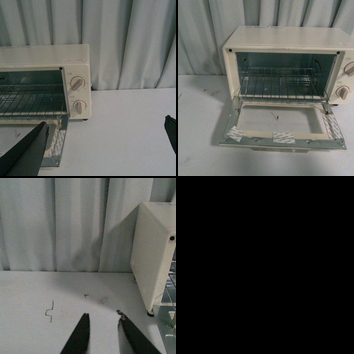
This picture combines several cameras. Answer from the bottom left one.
Along the approach direction, how far must the gripper still advance to reach the oven @ (151, 255)?
Answer: 29.6 cm.
Does the end effector have to travel left to line up with the oven @ (151, 255)?
Answer: No.
